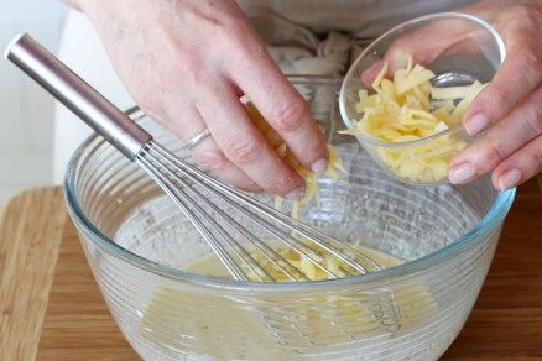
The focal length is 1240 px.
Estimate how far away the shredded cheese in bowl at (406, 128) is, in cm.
92.3
